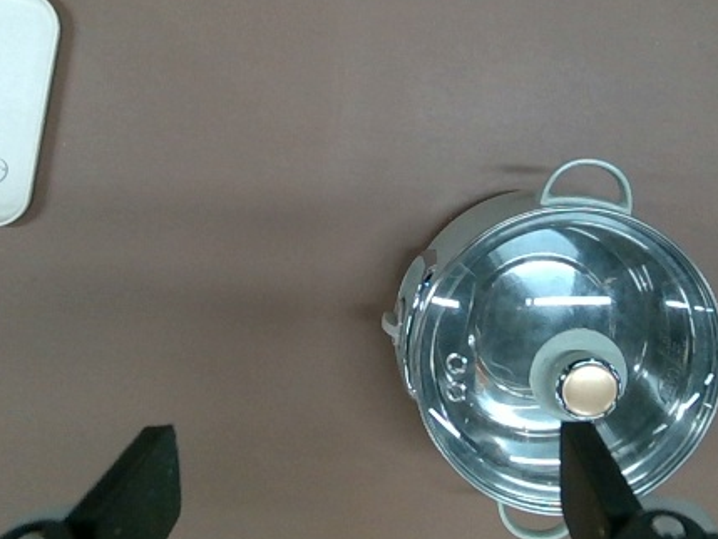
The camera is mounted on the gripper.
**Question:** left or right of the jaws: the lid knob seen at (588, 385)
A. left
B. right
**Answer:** B.

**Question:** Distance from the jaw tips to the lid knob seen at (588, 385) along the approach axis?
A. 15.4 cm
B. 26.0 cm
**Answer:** B.

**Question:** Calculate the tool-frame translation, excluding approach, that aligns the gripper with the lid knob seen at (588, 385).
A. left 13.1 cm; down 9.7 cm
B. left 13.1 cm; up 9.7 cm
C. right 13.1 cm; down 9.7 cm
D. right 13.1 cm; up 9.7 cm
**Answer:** C.

